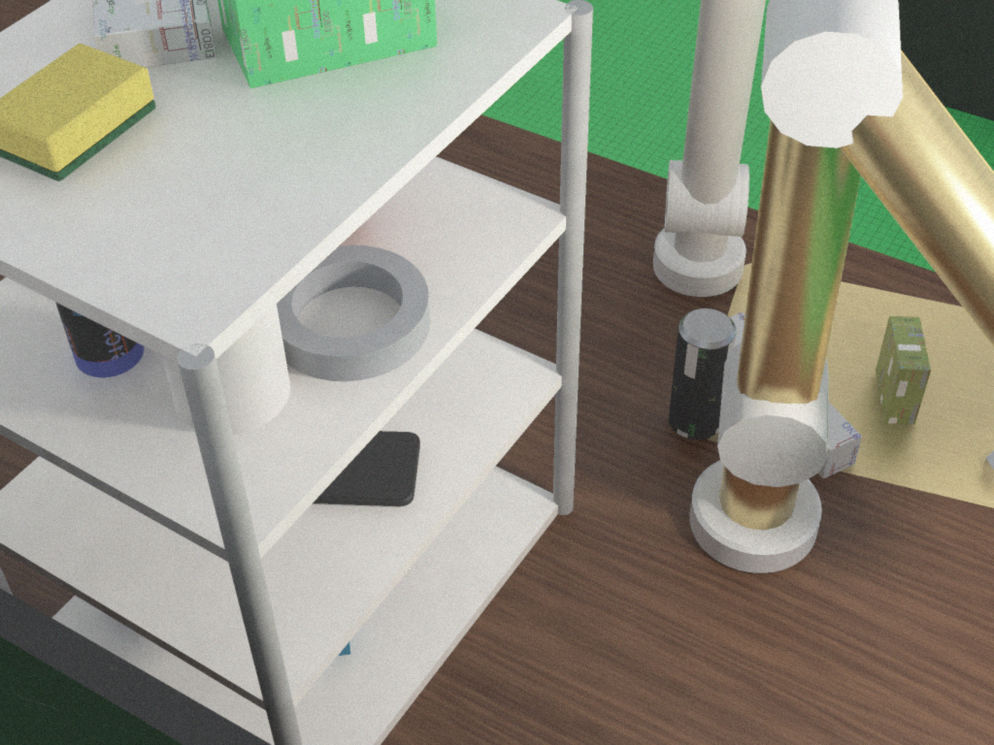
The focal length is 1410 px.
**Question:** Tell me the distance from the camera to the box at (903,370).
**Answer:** Around 52.5 inches

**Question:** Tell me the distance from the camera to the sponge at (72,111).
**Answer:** Around 32.1 inches

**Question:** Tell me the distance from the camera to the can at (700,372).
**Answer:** Around 51.4 inches

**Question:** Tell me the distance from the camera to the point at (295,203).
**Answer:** Around 31.5 inches

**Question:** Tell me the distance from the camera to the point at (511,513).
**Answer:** Around 51.3 inches

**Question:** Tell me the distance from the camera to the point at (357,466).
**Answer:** Around 43.6 inches

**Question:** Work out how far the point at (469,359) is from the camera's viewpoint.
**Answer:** Around 47.2 inches

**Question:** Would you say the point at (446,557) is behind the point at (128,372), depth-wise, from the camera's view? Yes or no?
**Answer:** Yes

